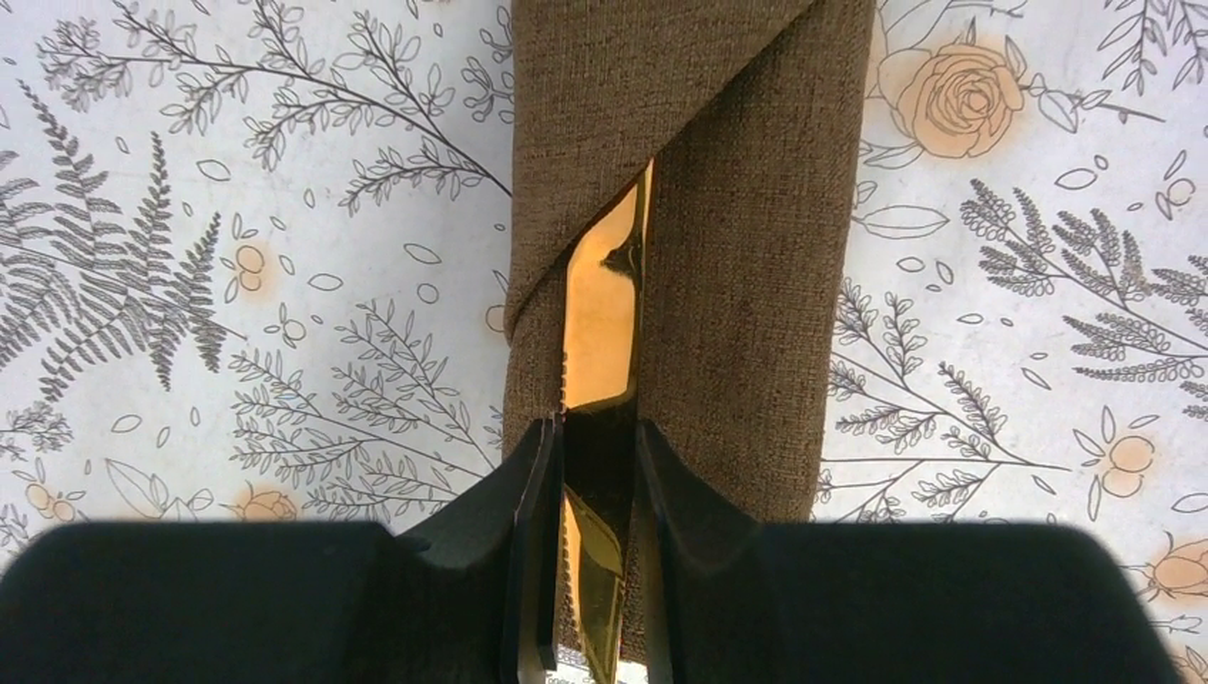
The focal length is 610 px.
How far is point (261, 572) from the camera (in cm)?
3.2
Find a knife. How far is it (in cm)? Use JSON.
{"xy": [606, 257], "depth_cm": 13.9}
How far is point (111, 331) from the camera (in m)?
0.19
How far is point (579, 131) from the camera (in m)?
0.14
